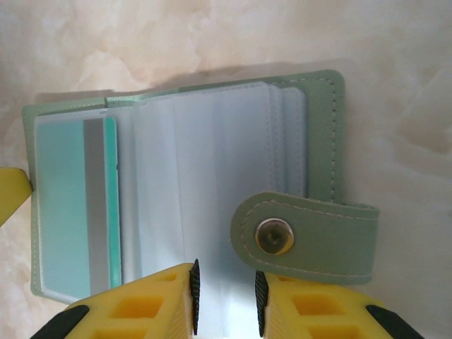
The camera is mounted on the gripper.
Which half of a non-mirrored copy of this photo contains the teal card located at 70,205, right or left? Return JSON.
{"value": "left"}

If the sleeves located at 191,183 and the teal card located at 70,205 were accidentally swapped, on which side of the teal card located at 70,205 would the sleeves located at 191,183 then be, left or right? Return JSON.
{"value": "left"}

